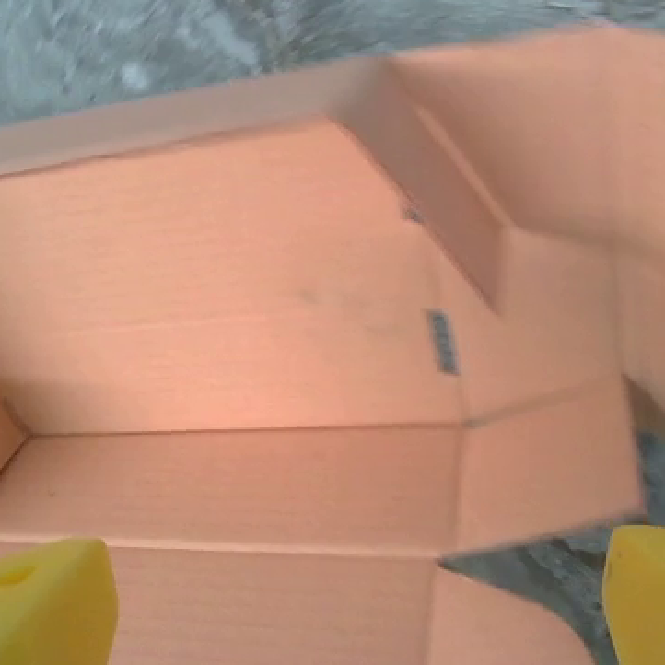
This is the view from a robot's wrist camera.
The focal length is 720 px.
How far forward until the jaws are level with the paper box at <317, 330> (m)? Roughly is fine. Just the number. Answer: 0.09
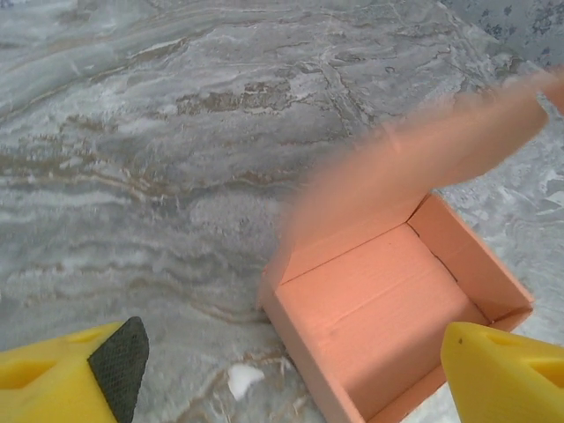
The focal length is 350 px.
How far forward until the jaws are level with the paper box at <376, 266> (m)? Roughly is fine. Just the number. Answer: 0.16
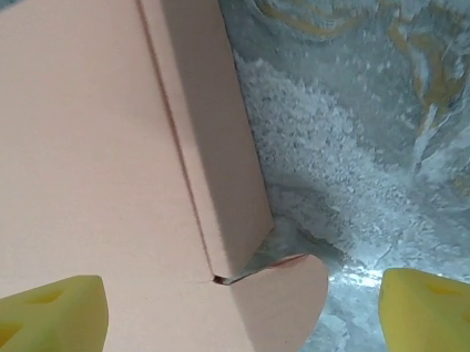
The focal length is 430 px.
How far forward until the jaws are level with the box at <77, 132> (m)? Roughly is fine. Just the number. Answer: 0.06
